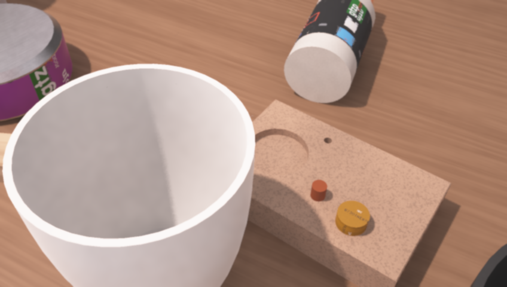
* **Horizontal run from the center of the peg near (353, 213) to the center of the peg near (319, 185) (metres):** 0.02
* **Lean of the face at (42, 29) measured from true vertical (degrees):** 90
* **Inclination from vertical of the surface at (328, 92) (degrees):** 0
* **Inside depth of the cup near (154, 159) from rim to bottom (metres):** 0.09
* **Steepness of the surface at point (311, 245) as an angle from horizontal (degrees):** 90
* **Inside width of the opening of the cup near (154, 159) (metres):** 0.08
